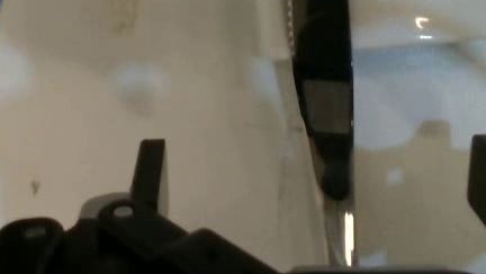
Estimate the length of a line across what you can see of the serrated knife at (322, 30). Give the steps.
True size ≈ 1.7 cm
Edges: (289, 33), (349, 29)
Size in the image = √((349 − 289)² + (33 − 29)²) = 60 px
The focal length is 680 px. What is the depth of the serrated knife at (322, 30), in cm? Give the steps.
Depth = focal length × true size / size in the image = 680 × 1.7 / 60 = 19.3 cm
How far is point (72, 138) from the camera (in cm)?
23.2
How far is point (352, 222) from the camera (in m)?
0.215
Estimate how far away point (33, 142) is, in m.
0.235
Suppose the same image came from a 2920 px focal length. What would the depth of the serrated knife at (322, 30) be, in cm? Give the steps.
Depth = focal length × true size / size in the image = 2920 × 1.7 / 60 = 82.7 cm
